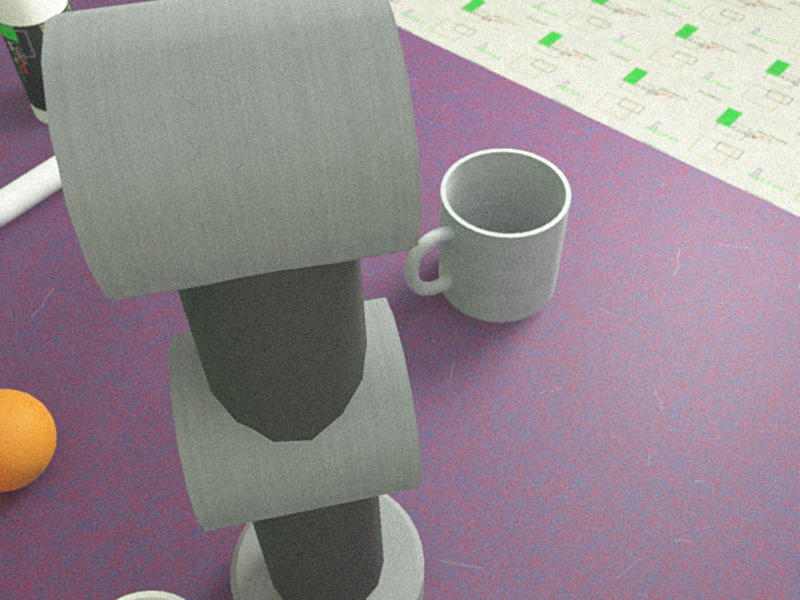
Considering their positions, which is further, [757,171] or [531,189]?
[757,171]

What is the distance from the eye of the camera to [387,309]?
362mm

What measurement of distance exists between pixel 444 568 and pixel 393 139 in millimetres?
363

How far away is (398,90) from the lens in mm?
227

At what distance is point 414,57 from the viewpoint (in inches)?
34.26

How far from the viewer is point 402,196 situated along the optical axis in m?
0.239

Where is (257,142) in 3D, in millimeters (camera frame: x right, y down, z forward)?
(-37, -40, 224)

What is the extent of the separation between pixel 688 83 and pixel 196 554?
2088 millimetres

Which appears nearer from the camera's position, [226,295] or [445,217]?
[226,295]

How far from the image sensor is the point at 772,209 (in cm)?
72.2

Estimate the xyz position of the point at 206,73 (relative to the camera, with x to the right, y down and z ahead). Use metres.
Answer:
(-0.049, -0.058, 0.223)

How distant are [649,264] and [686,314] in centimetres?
5.4

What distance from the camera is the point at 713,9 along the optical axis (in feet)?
8.236

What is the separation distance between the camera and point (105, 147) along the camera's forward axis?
8.62 inches

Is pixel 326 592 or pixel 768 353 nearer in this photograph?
pixel 326 592

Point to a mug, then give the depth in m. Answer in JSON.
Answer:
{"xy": [495, 260], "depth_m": 0.600}

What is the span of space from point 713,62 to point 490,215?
1915mm

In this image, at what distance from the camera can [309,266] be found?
269 mm
